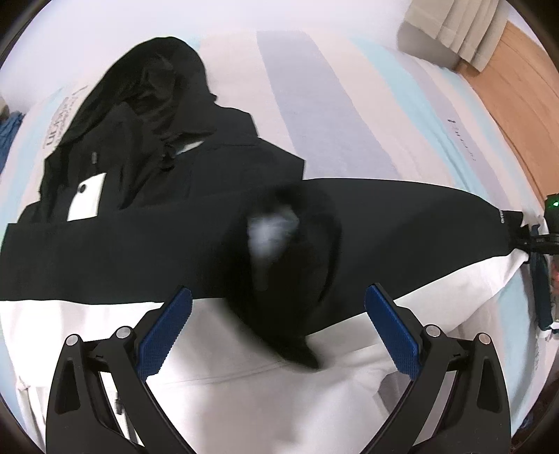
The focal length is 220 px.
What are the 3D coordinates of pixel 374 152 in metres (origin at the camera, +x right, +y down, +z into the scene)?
(0.141, -0.114, 0.281)

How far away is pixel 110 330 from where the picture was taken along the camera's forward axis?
0.145m

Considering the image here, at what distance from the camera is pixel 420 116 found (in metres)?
0.344

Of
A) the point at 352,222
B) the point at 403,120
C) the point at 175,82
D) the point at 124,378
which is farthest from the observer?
the point at 403,120

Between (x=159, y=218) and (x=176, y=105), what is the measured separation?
0.182 m

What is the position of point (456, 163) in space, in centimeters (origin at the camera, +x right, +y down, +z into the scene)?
(36.3, -13.7, 31.2)

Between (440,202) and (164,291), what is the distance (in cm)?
33.6

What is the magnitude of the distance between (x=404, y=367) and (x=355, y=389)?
10.9 cm

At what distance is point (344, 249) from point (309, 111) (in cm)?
23.2

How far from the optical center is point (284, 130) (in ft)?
0.909

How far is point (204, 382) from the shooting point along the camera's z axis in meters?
0.139

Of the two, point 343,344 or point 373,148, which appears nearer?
point 343,344

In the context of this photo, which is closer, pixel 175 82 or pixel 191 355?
pixel 191 355

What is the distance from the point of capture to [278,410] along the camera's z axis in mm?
131

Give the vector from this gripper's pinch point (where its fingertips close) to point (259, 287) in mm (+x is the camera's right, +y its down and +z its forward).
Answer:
(-16, 12, 41)

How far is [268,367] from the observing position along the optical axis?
150mm

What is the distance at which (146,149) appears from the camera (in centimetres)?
20.6

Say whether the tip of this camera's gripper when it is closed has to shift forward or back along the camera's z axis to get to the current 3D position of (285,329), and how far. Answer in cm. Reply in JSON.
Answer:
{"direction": "forward", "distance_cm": 3.3}

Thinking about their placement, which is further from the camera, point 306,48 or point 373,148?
point 306,48

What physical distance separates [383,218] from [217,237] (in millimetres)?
163

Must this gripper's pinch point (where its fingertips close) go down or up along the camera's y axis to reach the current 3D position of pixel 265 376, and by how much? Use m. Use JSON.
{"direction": "down", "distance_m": 0.086}

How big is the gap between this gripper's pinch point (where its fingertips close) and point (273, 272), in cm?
4.4

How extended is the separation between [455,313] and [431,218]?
12.4cm

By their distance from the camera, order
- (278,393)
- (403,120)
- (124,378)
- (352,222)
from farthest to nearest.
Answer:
1. (403,120)
2. (352,222)
3. (278,393)
4. (124,378)

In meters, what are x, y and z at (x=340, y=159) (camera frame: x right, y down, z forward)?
(0.082, -0.094, 0.269)

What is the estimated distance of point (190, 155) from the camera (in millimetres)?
212

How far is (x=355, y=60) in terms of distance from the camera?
384mm
